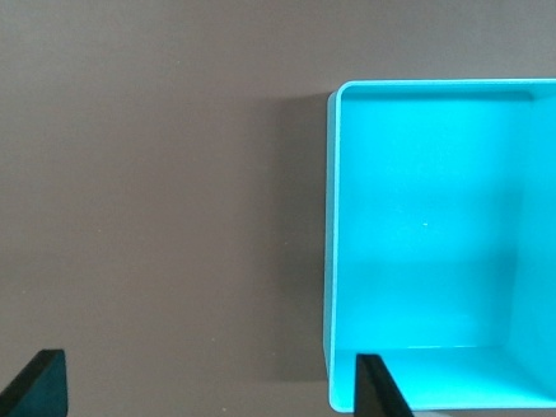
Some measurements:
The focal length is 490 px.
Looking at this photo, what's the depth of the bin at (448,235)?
Around 0.561 meters.
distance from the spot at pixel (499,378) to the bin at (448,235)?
Around 0.156 meters.
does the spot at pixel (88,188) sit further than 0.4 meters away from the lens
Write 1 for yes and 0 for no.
1
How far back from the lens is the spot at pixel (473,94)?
Around 0.527 meters.
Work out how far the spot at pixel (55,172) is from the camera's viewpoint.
Around 0.515 meters.
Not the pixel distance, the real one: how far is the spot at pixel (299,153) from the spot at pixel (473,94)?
Around 0.194 meters.
